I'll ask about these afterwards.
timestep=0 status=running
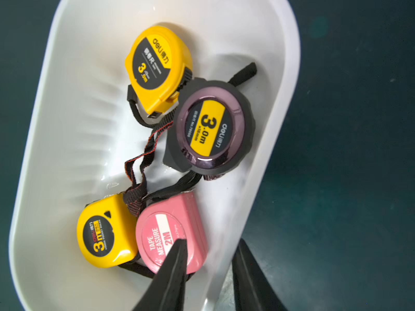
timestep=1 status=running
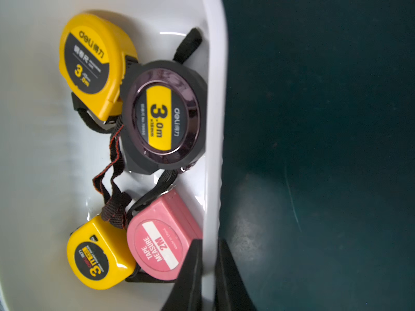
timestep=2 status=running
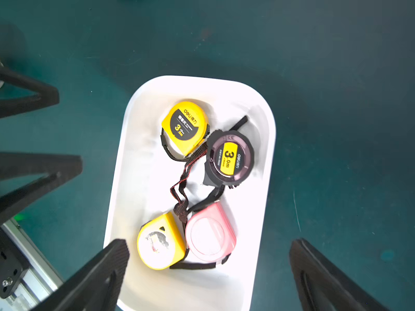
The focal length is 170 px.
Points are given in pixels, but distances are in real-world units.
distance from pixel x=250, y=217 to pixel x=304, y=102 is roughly 15.7 cm
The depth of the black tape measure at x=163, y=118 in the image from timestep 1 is 10.0 cm.
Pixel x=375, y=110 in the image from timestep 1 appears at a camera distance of 11.0 cm.
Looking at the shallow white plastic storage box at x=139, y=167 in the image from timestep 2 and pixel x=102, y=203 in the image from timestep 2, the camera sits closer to the shallow white plastic storage box at x=139, y=167 in the image from timestep 2.
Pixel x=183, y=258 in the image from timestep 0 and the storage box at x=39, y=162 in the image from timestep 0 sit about 14.4 cm from each other.
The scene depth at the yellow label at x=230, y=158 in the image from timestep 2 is 20.2 cm.
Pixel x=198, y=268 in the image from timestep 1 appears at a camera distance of 7.0 cm.
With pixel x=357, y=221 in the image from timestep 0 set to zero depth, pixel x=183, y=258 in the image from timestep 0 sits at -3.4 cm.
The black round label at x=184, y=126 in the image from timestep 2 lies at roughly 22.2 cm from the camera.
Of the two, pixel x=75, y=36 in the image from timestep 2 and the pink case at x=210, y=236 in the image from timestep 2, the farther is pixel x=75, y=36 in the image from timestep 2.
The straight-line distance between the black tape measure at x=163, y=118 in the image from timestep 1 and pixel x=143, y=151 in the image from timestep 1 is 2.4 cm.
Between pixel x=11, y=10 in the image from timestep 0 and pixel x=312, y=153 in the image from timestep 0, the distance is 44.8 cm.
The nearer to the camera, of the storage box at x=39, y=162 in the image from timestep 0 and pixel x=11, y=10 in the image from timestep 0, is the storage box at x=39, y=162 in the image from timestep 0.
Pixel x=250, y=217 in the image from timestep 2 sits 23.6 cm from the camera.
